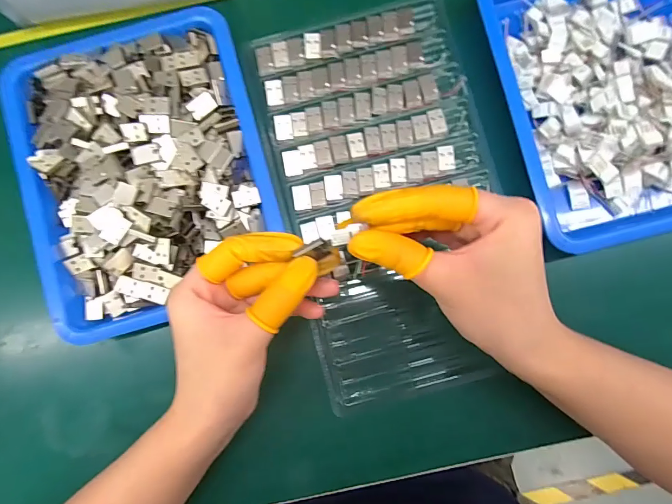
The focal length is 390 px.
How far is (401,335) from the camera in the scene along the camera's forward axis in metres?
0.289

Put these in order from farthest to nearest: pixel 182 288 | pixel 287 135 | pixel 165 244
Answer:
pixel 287 135, pixel 165 244, pixel 182 288

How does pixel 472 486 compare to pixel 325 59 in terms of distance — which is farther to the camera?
pixel 472 486

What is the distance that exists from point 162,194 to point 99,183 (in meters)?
0.040

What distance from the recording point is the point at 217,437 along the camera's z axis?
0.693 ft

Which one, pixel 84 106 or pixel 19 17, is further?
pixel 19 17

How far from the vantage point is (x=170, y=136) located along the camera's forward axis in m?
0.273

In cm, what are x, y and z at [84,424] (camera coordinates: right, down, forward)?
(-18.8, 12.8, 27.7)

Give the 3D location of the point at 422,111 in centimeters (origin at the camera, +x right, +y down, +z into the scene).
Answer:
(6.5, -10.5, 30.2)

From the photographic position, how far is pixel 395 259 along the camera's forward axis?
0.659ft

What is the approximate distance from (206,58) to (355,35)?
0.115m

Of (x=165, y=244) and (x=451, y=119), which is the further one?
(x=451, y=119)

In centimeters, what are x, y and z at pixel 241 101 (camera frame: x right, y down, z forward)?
(-6.9, -10.8, 28.5)

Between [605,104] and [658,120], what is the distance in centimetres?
3.8

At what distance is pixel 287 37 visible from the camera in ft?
1.004

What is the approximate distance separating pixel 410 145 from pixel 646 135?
0.163m

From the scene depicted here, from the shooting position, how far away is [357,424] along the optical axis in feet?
0.914

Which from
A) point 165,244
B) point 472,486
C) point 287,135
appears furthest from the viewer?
point 472,486

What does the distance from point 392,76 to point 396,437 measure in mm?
269

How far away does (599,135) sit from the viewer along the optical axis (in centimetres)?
28.5

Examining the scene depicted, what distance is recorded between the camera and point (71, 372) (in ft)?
0.924

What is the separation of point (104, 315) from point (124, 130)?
0.132 metres

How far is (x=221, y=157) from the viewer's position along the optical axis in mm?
270
